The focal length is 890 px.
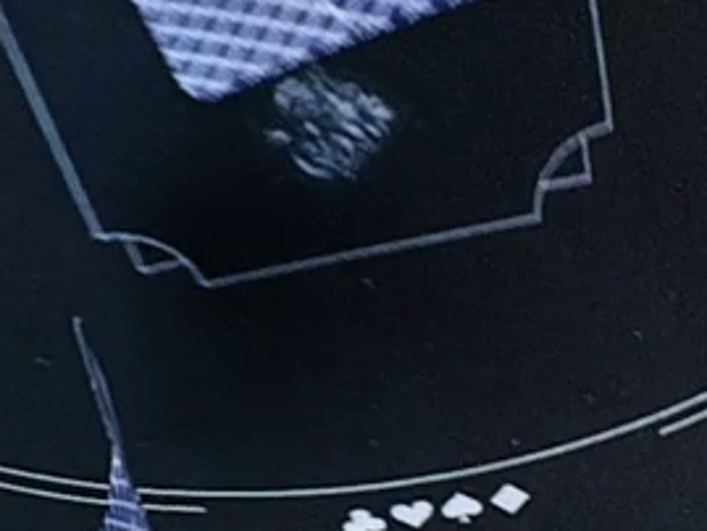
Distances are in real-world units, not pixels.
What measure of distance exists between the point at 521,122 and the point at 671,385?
6.5 centimetres

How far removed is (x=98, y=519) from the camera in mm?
188

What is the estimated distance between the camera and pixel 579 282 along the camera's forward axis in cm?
15.3

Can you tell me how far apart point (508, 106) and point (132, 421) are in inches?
3.74

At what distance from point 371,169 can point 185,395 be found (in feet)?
0.20

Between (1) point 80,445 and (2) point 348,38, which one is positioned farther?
(1) point 80,445

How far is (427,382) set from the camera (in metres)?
0.17

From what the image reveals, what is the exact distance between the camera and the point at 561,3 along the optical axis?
0.411 feet

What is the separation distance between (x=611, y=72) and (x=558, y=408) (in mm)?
68

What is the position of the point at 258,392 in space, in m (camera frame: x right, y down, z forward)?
(-0.018, 0.024, 0.167)

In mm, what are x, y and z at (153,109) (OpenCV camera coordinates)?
(-30, -24, 134)

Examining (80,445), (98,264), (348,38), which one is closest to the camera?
(348,38)

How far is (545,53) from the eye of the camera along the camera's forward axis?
0.13m

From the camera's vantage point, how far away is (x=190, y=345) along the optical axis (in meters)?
0.16

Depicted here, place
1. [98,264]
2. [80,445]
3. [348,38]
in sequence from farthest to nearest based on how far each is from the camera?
[80,445]
[98,264]
[348,38]

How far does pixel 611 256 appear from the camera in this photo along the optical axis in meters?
0.15

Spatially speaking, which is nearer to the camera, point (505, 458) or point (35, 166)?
point (35, 166)

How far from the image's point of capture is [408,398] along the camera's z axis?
16.8 centimetres

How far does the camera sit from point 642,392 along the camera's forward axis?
167mm

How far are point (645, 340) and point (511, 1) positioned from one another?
6.9cm

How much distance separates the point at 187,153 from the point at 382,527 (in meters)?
0.10

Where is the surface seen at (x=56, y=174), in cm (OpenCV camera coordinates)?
(-4.8, -1.5, 14.0)

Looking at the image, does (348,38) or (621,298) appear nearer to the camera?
(348,38)
